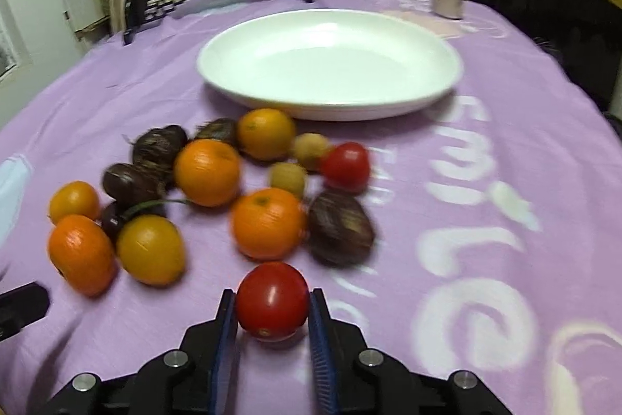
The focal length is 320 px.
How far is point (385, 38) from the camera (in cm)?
31.9
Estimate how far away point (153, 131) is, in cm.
20.4
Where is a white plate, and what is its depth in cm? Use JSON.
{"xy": [443, 53], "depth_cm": 25.6}
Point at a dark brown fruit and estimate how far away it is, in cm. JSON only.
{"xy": [340, 228], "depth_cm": 14.7}
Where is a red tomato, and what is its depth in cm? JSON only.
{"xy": [272, 300], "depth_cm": 11.0}
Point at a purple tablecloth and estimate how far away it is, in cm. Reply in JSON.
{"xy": [509, 151], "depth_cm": 19.5}
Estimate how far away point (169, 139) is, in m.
0.200
